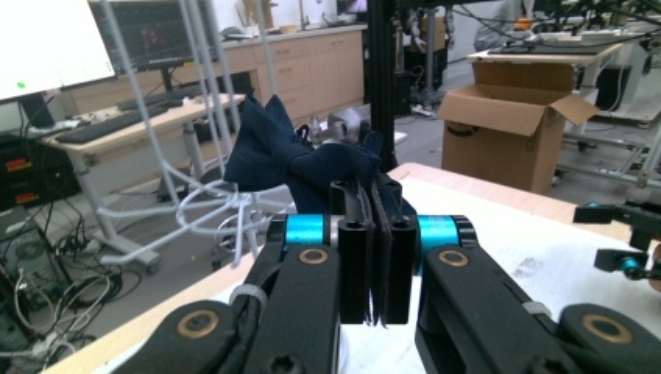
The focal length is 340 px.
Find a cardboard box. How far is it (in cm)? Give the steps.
Pixel: (504, 112)
Endpoints: (442, 101), (562, 131)
Size in pixels = sqrt((562 - 442)**2 + (131 - 101)**2) = 124 px
True size ~ 60.3 cm
Distance from the camera = focal length * true size / size in pixels = 340 * 60.3 / 124 = 165.3 cm
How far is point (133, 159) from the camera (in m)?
1.693
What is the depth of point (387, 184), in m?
0.107
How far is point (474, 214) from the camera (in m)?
0.592
